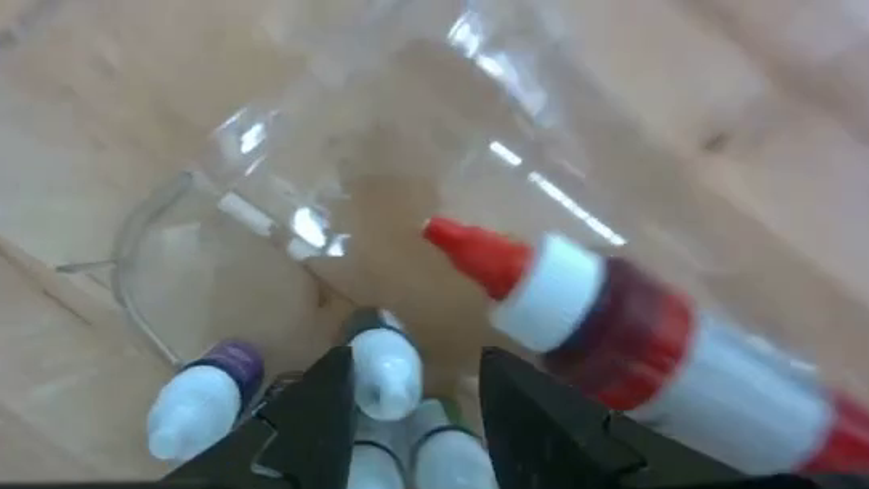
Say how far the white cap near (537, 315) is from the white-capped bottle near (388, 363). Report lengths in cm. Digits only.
3.6
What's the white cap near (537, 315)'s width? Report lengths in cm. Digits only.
1.6
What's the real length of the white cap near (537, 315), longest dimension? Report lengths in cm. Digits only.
2.7
